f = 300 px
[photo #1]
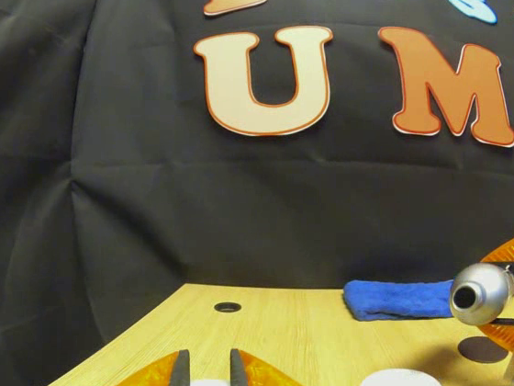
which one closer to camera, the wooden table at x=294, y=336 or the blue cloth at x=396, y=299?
The wooden table, by the look of it.

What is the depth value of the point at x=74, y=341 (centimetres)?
It's about 51.7cm away.

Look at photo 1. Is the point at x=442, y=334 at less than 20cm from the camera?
No

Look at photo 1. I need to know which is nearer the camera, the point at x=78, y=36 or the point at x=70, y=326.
Closer: the point at x=70, y=326

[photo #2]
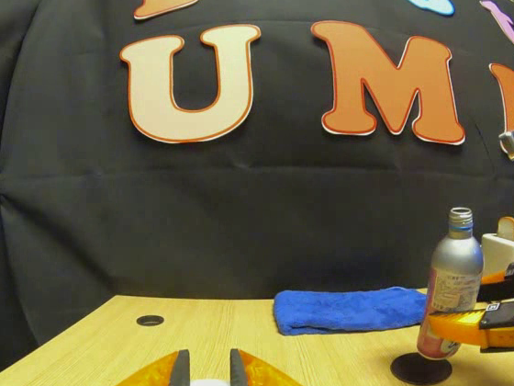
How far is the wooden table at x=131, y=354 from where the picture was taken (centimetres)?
36.2cm, roughly.

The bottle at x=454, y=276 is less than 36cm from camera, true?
Yes

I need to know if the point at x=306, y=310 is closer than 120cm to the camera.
Yes

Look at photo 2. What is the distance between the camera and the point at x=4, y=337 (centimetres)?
I'd estimate 41.0cm.

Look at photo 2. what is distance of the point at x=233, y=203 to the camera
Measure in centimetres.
I'd estimate 61.8cm.

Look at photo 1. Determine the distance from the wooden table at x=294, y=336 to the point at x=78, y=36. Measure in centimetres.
About 96.9cm, straight-line.

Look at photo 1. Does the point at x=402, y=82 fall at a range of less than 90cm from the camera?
Yes

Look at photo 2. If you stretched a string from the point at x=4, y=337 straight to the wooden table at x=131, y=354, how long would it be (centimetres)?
I'd say 39.9cm.

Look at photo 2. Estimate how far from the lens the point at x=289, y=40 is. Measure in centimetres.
Looks like 57.9cm.

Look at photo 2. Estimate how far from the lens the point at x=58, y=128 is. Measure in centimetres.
It's roughly 56.8cm from the lens.

